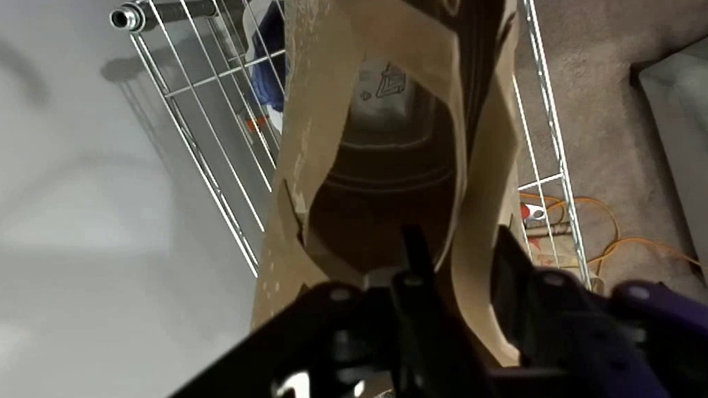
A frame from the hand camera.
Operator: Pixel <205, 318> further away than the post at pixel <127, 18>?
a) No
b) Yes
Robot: b)
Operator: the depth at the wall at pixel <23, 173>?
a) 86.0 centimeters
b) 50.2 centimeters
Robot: b)
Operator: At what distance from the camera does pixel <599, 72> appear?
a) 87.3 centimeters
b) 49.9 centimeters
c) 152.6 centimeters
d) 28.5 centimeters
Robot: c)
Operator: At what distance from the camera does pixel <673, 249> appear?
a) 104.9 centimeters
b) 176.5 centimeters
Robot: b)
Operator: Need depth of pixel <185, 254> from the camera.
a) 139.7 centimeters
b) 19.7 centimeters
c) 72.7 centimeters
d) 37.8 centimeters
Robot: c)
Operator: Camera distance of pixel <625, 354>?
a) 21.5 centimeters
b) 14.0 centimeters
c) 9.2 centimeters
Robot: c)
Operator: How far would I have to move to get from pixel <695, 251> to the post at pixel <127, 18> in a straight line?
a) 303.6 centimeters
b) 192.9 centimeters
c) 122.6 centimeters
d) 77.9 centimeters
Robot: b)
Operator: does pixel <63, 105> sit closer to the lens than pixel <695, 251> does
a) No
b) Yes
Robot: b)
